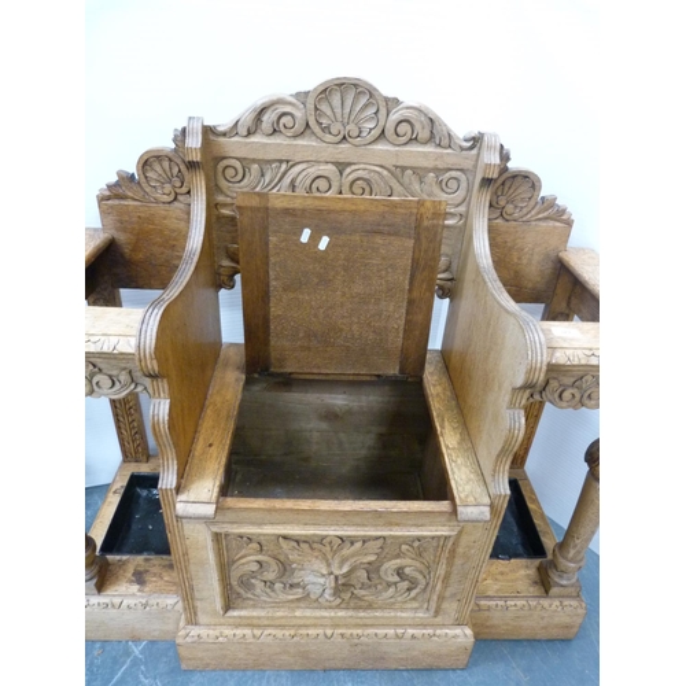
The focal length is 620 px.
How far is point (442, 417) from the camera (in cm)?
112.5
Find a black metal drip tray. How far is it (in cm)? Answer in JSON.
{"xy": [137, 520], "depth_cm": 136.6}
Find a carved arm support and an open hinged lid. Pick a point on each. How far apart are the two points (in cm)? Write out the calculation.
Carved arm support: at (491, 357), depth ≈ 100.0 cm
Open hinged lid: at (338, 283), depth ≈ 116.9 cm
Gap across the image ≈ 28.2 cm
Depth gap = 116.9 − 100.0 = 16.9 cm
Distance = √(gap across the image² + depth gap²) = √(28.2² + 16.9²) = 32.9 cm
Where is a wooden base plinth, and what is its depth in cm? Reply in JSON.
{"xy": [316, 645], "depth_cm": 114.8}
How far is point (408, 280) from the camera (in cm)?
116.8
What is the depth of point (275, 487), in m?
1.344
